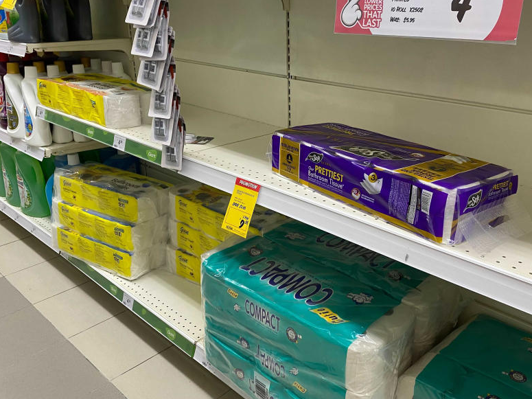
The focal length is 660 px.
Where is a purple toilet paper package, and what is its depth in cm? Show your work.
Pixel: (397, 178)
Edges: (273, 145), (514, 211)
Span in pixels = √((514 - 273)² + (211 - 145)²) = 250 px
Physical span ≈ 46.3 cm
Distance from the camera = focal length · physical span / span in pixels = 660 · 46.3 / 250 = 122.2 cm
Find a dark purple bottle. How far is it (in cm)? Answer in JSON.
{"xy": [1, 88], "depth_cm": 218.2}
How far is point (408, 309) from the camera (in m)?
1.37
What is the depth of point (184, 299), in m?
1.82
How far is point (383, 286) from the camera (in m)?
1.43
